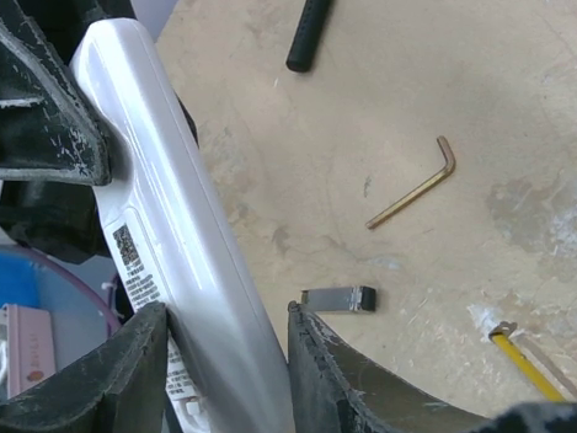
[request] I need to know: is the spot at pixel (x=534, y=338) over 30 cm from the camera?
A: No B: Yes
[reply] A
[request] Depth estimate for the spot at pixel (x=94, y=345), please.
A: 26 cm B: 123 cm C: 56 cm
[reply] C
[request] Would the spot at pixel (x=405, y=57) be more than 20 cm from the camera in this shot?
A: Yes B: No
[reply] A
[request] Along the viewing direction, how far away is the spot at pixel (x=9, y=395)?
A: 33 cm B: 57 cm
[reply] B
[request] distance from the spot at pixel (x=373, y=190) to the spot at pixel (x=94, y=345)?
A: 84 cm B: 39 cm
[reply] B
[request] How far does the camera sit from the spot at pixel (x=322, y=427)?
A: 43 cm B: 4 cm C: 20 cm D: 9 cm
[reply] D
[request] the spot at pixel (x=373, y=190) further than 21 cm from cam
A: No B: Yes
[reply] B
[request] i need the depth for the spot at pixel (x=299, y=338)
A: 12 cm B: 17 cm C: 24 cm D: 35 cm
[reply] A
